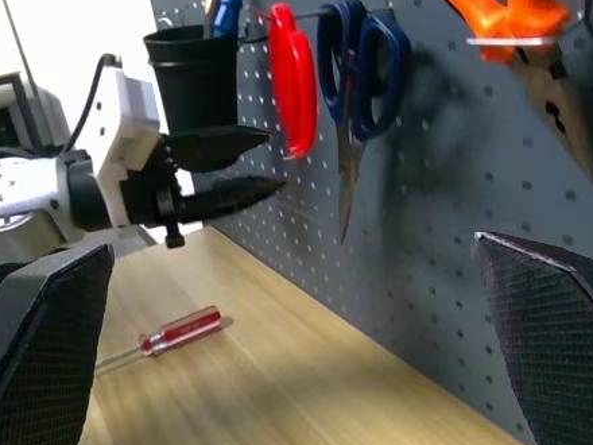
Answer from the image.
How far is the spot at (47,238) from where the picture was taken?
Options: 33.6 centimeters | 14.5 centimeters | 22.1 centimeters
33.6 centimeters
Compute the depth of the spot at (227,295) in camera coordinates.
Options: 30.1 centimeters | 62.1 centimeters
62.1 centimeters
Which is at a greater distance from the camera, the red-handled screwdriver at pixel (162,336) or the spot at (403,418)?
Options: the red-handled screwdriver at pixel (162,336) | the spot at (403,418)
the red-handled screwdriver at pixel (162,336)
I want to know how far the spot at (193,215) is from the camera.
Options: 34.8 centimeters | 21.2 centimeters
34.8 centimeters
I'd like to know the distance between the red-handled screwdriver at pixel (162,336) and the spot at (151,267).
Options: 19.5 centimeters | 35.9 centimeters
19.5 centimeters
